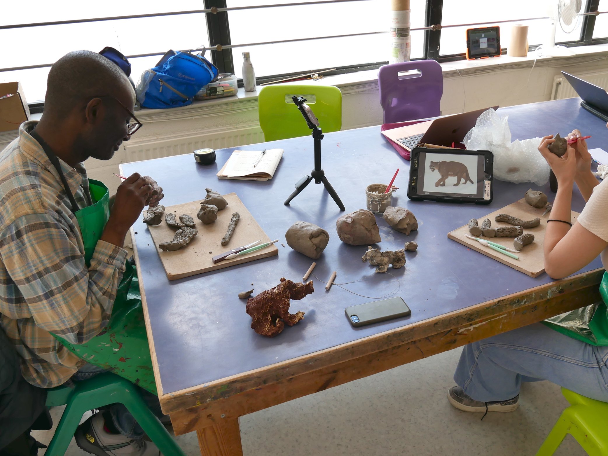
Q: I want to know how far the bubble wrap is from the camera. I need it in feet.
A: 6.2
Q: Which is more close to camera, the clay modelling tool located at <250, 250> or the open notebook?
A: clay modelling tool
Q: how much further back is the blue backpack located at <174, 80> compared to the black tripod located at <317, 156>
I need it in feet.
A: 3.1
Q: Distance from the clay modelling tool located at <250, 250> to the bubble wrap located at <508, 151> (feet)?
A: 2.8
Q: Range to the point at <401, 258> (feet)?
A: 5.0
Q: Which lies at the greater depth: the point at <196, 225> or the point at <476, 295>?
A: point at <196, 225>
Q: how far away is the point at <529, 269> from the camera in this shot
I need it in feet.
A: 4.9
